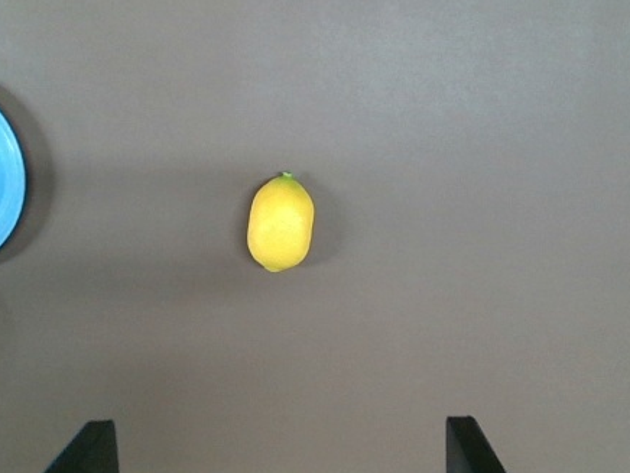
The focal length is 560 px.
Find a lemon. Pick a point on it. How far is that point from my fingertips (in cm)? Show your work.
Where the fingertips would meet: pixel (283, 425), depth ≈ 16.4 cm
Lemon: pixel (282, 220), depth ≈ 49.0 cm
Forward = object depth - fingertip depth = 49.0 - 16.4 = 32.6 cm
Right of the fingertips ≈ -2.2 cm
Down from the fingertips ≈ -6.1 cm
Total distance = sqrt(forward^2 + right^2 + down^2) = sqrt(32.6^2 + (-2.2)^2 + (-6.1)^2) = 33.2 cm
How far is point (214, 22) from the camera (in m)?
0.52
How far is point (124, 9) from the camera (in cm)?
51.7
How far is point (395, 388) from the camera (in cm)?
59.7
